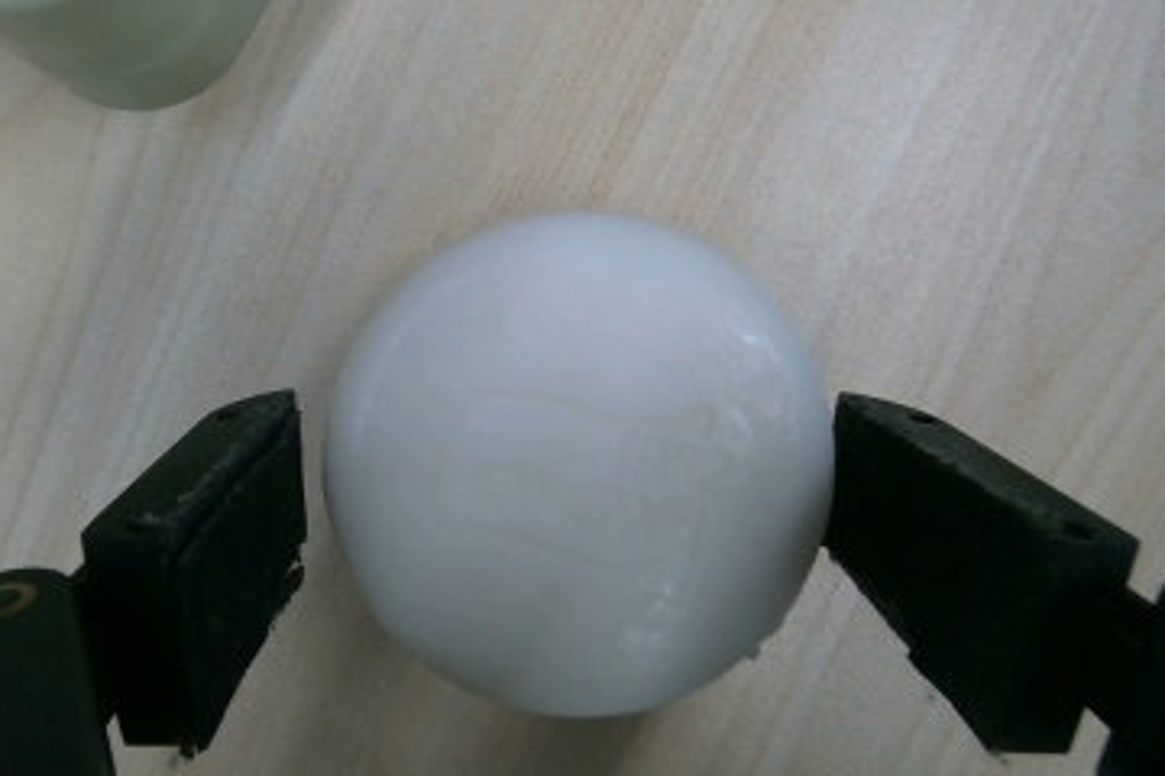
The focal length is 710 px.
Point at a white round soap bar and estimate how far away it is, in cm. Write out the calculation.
Position in the image: (580, 447)
Edges: (325, 465), (830, 465)
Size in pixels = 830 − 325 = 505 px
Actual size ≈ 5.7 cm
Distance = focal length × actual size / size in pixels = 710 × 5.7 / 505 = 8.0 cm
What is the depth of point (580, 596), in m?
0.074
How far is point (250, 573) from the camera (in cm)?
7.6
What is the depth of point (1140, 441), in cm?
11.8
